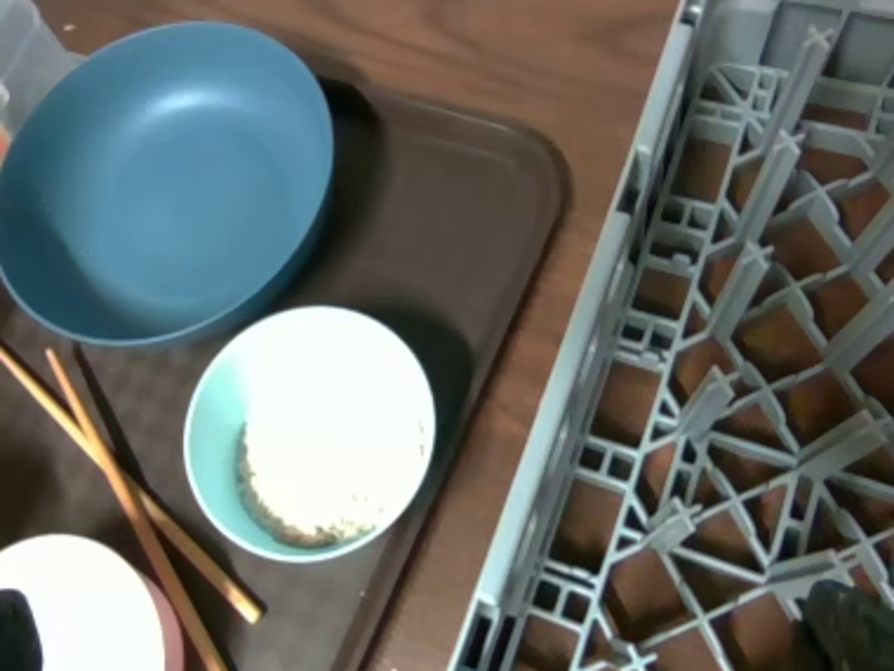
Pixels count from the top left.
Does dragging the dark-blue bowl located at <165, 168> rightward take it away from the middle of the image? No
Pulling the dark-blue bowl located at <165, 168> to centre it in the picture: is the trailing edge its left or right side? Left
